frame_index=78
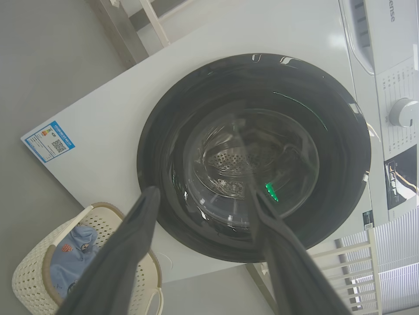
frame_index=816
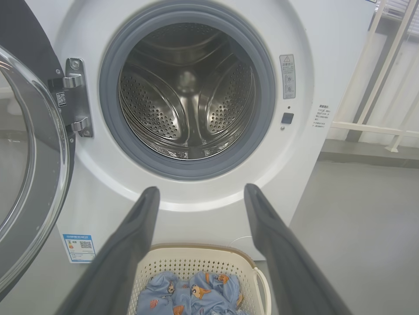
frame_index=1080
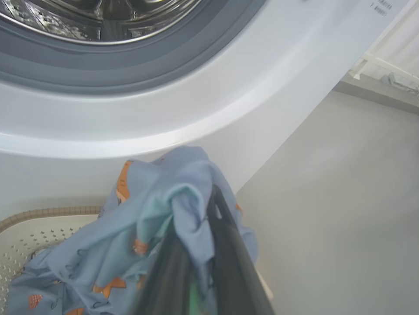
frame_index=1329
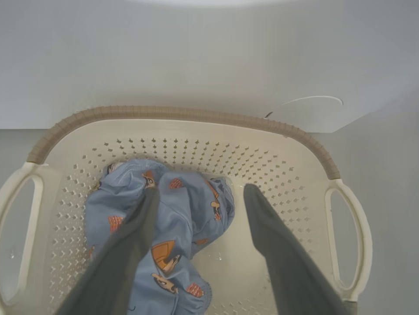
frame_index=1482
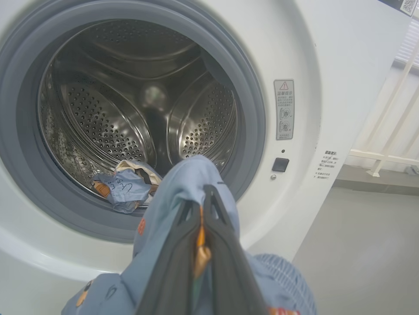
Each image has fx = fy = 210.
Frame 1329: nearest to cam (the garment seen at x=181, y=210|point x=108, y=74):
Point x=108, y=74
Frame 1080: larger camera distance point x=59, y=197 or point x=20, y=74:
Point x=59, y=197
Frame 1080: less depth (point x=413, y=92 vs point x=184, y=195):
Point x=184, y=195
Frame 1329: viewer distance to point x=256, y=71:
21.0 cm
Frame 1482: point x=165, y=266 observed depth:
6.2 cm
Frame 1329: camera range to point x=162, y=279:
21.4 cm
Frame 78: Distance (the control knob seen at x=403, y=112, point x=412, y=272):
274.7 cm
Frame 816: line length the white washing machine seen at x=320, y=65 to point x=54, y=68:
44.1 cm
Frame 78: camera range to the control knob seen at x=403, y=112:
40.2 cm
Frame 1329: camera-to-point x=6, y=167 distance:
29.5 cm
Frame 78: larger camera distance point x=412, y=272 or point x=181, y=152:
Point x=412, y=272
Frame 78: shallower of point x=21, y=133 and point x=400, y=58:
Point x=400, y=58
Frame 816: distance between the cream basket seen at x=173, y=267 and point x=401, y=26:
172.7 cm
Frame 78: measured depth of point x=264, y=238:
7.7 cm
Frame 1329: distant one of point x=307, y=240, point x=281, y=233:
Point x=307, y=240
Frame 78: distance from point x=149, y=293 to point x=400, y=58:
74.5 cm
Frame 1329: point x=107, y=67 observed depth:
18.7 cm
